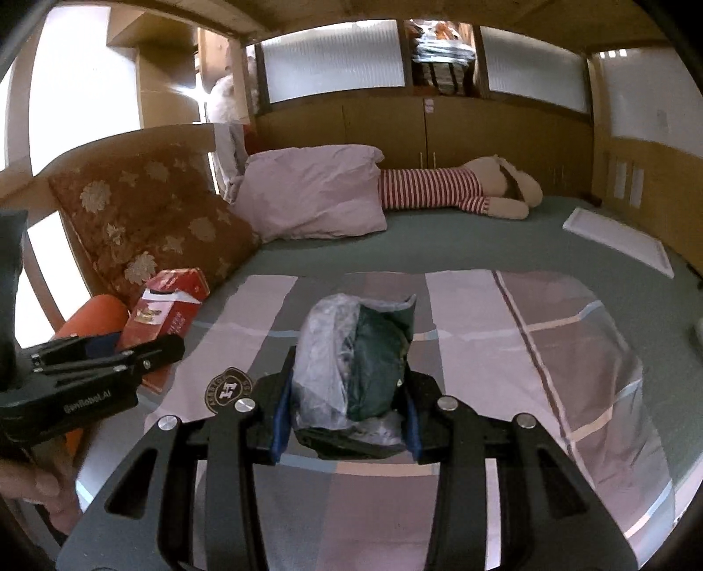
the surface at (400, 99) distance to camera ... 103.4 centimetres
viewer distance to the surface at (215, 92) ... 100.6 centimetres
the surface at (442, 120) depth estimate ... 104.9 centimetres
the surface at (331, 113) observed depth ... 110.7 centimetres
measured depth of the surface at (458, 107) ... 100.2 centimetres
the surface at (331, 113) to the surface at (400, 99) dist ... 33.2 centimetres
